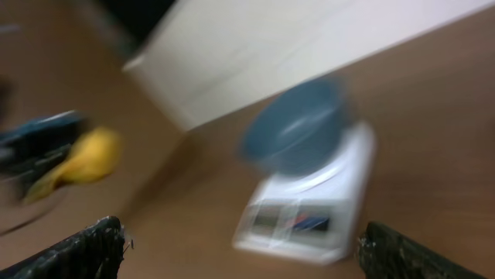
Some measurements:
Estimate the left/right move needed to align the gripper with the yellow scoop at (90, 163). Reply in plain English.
Best guess: 8.2 inches left.
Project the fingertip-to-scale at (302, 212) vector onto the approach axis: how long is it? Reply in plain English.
Around 6.9 inches to go.
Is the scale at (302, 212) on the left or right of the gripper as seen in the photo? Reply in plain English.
The scale at (302, 212)? right.
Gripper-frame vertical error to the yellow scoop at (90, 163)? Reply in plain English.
It's 3.8 inches down in the gripper's frame.
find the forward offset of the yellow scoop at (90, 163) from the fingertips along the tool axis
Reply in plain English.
8.5 inches along the approach axis.
